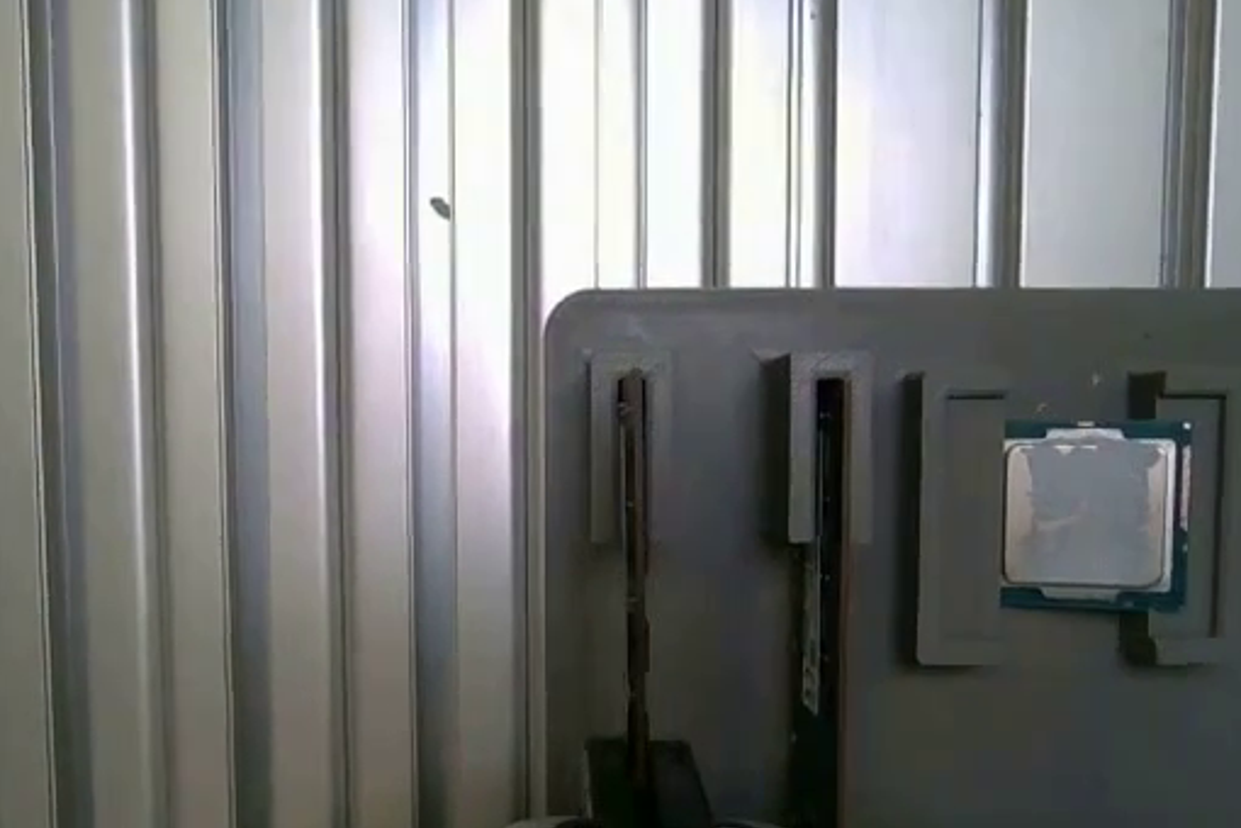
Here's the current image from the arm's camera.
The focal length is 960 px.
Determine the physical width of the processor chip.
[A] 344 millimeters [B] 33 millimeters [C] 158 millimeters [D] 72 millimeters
[B]
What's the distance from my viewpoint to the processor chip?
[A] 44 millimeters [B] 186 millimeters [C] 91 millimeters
[B]
